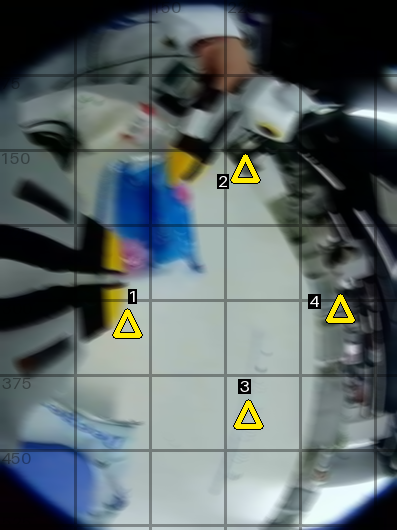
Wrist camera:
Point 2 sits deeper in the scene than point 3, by 55.5 in.
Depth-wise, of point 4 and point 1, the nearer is point 1.
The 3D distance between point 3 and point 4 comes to 116.1 in.
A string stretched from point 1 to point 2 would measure 76.6 in.
